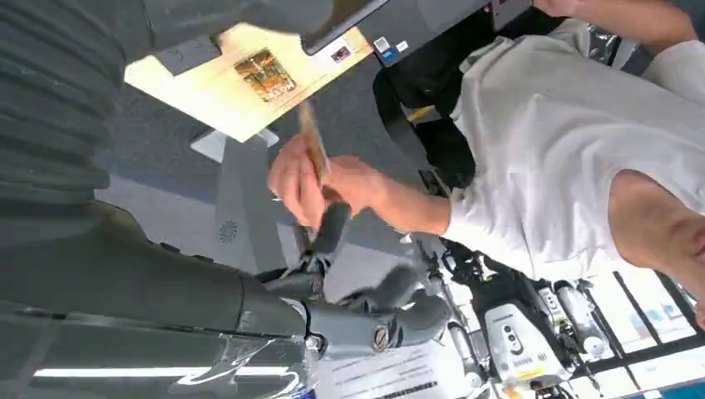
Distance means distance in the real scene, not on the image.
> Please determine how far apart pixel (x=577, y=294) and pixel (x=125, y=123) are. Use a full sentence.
A string stretched from pixel (x=577, y=294) to pixel (x=125, y=123) would measure 2.33 m.
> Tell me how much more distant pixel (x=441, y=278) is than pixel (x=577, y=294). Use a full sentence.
Relative to the camera, pixel (x=441, y=278) is deeper than pixel (x=577, y=294) by 0.39 m.
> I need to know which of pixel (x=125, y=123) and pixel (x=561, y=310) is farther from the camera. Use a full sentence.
For pixel (x=125, y=123) versus pixel (x=561, y=310), the deeper object is pixel (x=561, y=310).
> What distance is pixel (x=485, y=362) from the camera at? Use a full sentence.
The camera sees pixel (x=485, y=362) at a depth of 2.01 m.
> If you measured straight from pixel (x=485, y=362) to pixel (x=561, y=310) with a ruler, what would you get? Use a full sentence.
Pixel (x=485, y=362) and pixel (x=561, y=310) are 0.50 m apart.
